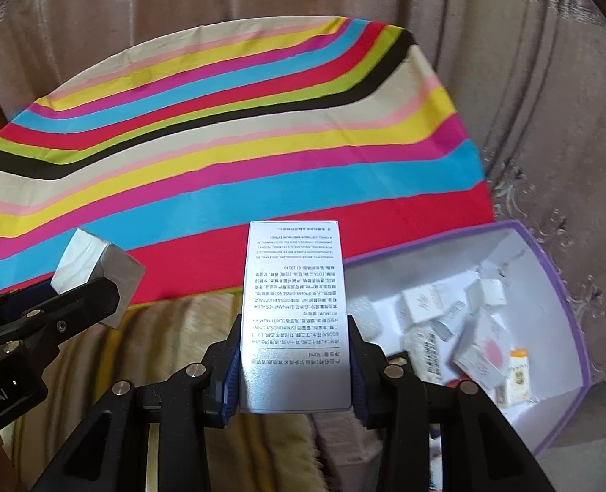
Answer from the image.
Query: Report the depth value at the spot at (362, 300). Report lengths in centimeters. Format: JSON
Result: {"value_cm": 27.4}
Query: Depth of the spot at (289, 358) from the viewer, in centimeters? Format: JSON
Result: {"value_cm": 8.4}
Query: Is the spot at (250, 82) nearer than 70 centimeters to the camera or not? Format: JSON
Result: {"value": true}
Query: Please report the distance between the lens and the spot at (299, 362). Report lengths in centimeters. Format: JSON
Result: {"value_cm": 8.3}
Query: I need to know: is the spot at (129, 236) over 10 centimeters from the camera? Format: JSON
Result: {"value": true}
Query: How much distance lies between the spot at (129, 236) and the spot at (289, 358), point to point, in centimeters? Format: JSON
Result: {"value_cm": 23.6}
